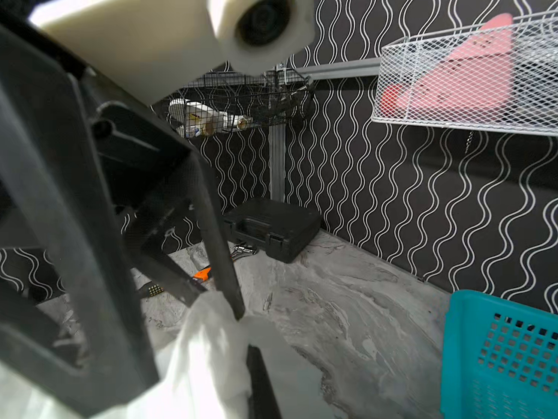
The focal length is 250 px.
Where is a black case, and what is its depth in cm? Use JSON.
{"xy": [274, 230], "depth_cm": 64.2}
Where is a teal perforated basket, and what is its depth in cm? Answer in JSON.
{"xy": [523, 370], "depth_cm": 34.5}
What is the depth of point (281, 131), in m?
0.83
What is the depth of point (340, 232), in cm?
72.4
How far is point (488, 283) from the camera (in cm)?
48.1
